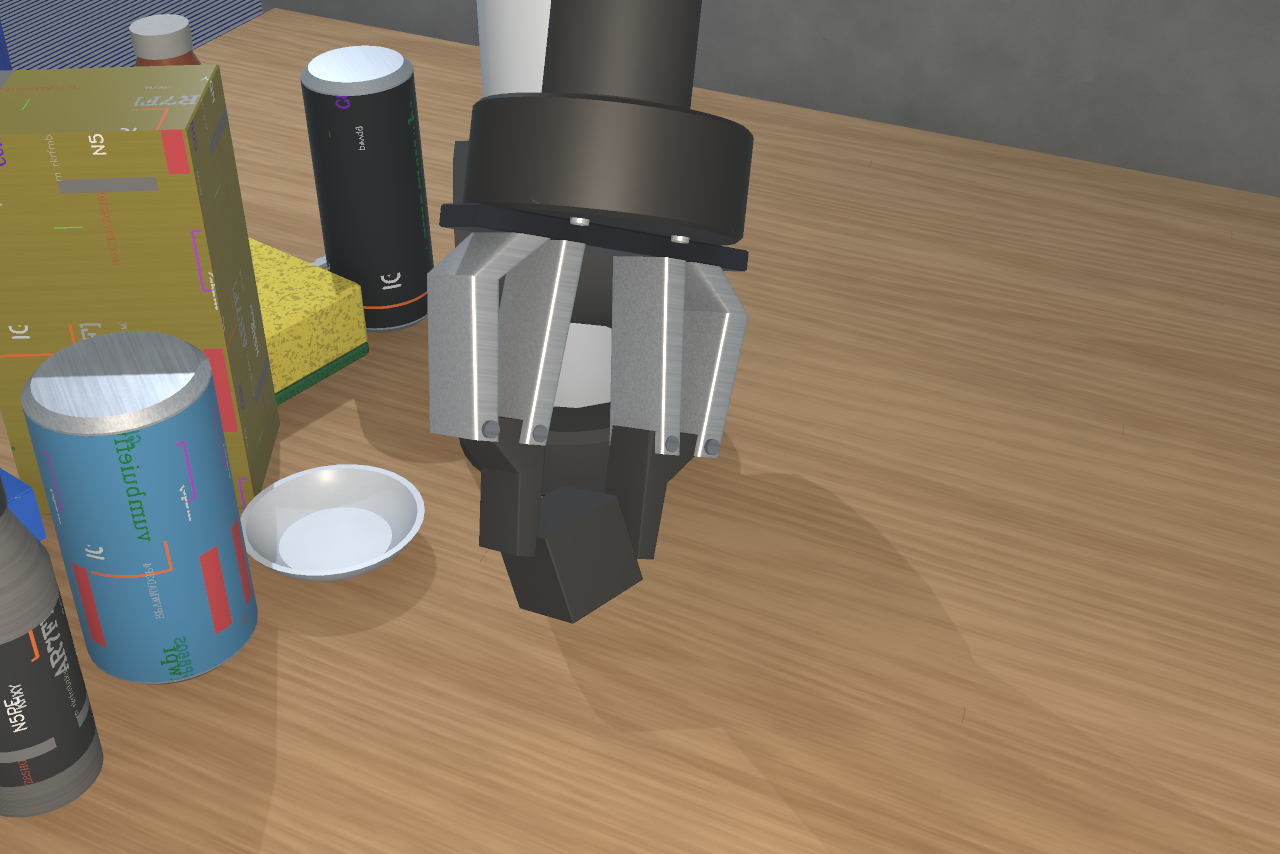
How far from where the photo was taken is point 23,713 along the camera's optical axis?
585mm

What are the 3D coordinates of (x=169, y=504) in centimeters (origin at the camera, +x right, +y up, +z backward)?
(-16.7, -2.7, -61.9)

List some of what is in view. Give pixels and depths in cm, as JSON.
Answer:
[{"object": "can", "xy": [143, 504], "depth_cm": 61.4}, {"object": "bowl", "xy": [332, 522], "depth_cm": 74.0}]

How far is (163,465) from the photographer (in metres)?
0.610

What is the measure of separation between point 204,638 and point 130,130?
19.3 centimetres

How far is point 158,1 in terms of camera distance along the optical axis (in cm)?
331.7

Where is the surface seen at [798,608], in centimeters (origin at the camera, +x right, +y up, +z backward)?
(6.3, -7.2, -69.2)

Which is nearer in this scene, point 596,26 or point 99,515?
point 596,26

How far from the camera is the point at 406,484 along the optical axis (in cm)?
74.1

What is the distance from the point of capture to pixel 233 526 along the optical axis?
0.653m

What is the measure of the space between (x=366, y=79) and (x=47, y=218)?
184 millimetres

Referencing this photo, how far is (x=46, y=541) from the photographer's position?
0.741 metres

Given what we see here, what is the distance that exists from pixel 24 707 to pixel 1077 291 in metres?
0.555

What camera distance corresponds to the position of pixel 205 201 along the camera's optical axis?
2.242 ft

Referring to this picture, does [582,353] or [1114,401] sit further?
[1114,401]

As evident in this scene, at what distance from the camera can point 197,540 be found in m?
0.634

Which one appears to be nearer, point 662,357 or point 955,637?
point 662,357

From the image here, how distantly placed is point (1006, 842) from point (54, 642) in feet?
1.072
